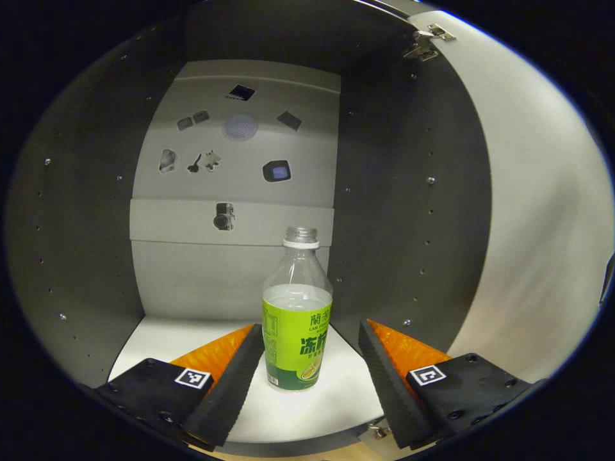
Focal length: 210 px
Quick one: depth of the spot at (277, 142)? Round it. 33 cm
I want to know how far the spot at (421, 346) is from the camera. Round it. 9 cm
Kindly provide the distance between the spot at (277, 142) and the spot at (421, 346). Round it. 37 cm
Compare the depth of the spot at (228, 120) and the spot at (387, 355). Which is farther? the spot at (228, 120)
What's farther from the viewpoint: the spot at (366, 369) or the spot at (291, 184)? the spot at (291, 184)
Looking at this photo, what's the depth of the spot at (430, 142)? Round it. 16 cm
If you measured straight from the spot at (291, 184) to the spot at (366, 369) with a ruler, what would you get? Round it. 35 cm
